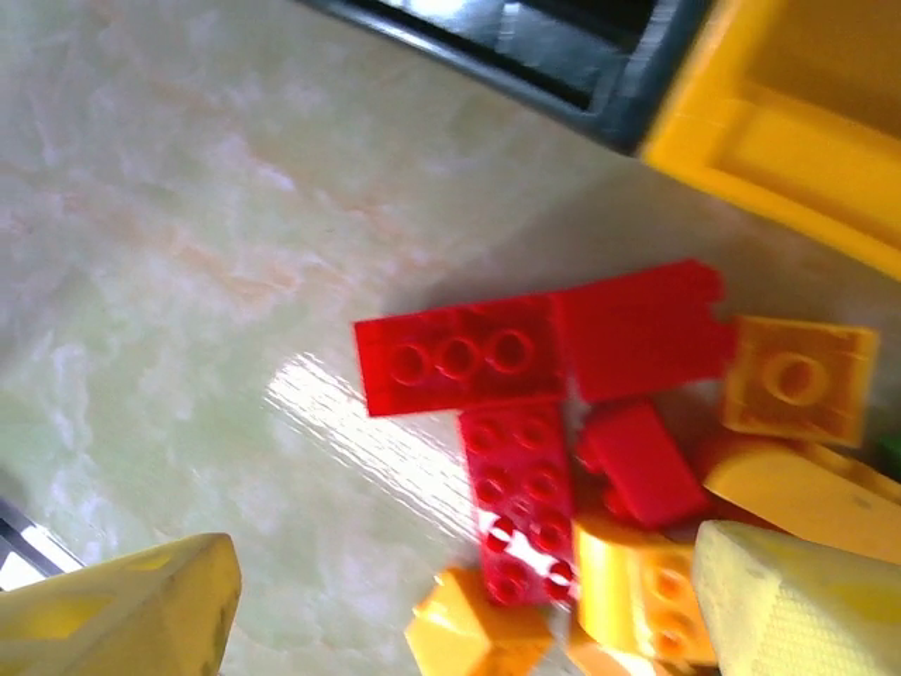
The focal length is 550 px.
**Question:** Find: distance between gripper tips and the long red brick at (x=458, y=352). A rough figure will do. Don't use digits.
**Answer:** eighty-five millimetres

